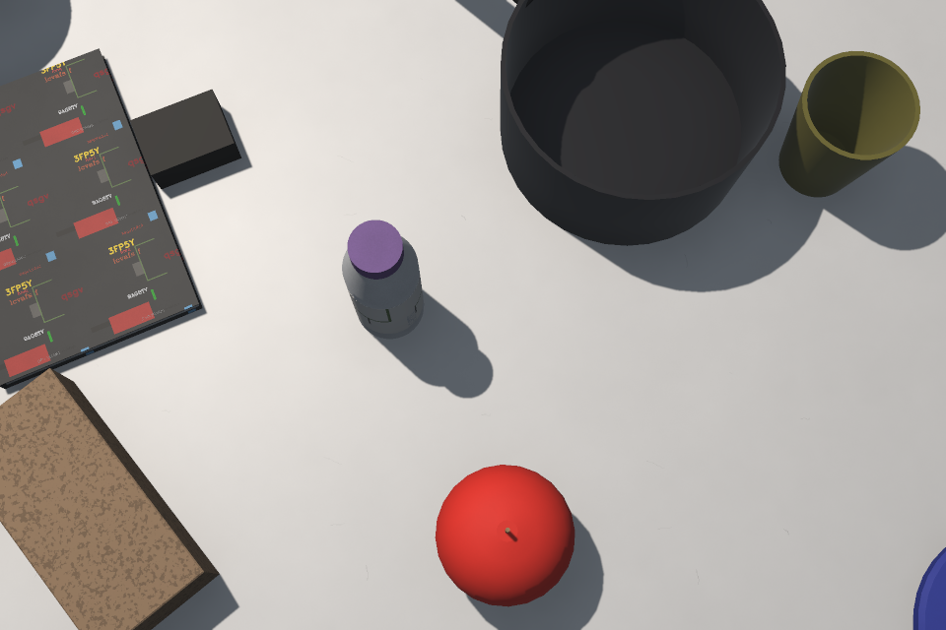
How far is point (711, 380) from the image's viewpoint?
73.2cm

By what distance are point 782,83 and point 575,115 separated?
147mm

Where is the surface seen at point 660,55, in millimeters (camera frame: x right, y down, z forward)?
(128, -177, 783)

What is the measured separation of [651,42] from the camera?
0.785 meters

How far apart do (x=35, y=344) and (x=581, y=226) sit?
13.92 inches

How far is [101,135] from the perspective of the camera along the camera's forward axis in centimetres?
75.9

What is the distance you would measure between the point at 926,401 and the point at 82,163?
0.567 metres

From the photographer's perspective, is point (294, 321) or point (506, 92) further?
point (294, 321)

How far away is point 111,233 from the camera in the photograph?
0.742 meters

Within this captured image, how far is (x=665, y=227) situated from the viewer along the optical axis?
28.50 inches

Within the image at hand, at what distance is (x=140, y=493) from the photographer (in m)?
0.668

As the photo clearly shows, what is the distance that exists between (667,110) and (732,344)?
164 millimetres

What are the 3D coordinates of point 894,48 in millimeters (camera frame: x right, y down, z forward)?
(290, -184, 789)

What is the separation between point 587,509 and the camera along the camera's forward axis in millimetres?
711

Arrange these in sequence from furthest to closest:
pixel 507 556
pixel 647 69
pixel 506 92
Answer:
pixel 647 69 > pixel 506 92 > pixel 507 556

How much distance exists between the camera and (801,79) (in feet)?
2.570

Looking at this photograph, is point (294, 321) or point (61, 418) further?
point (294, 321)
